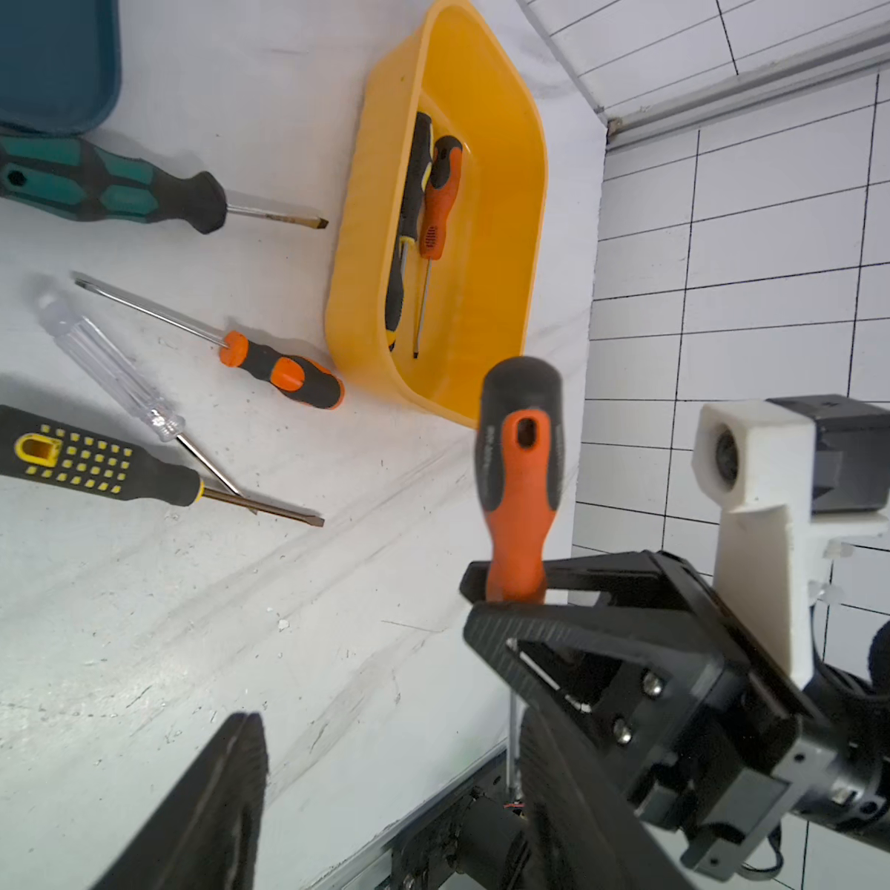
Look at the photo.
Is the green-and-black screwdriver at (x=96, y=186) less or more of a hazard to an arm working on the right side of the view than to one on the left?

less

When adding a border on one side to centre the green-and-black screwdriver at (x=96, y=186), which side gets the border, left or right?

left

